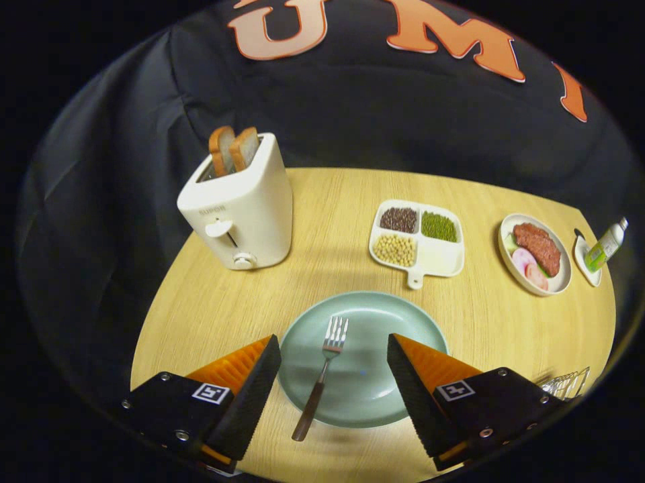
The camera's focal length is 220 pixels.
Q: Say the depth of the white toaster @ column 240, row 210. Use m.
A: 0.243 m from the camera.
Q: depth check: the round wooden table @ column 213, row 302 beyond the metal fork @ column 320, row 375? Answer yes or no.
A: Yes.
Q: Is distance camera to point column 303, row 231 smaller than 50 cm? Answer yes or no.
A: Yes.
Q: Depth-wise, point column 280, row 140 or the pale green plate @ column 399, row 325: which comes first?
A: The pale green plate @ column 399, row 325 is closest.
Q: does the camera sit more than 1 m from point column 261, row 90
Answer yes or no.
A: No.
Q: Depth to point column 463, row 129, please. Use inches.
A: Maybe 16.3 in.
